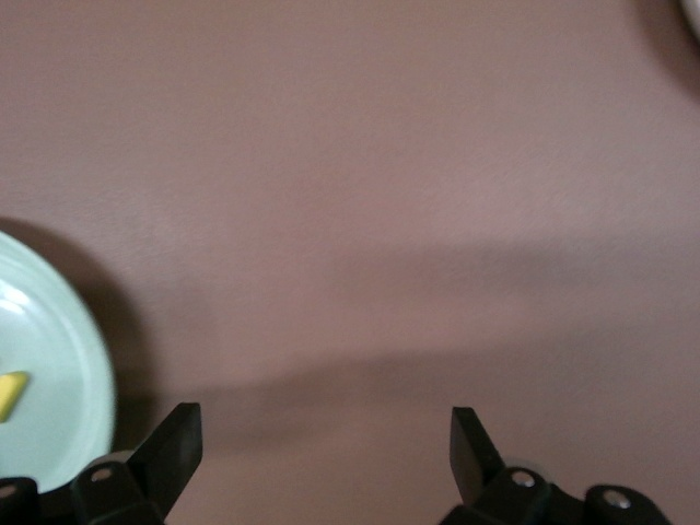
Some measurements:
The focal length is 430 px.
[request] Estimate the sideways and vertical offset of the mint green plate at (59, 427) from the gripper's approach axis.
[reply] Shift 15.2 cm left and 3.2 cm down.
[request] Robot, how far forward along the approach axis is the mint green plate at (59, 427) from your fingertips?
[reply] 6.5 cm more.
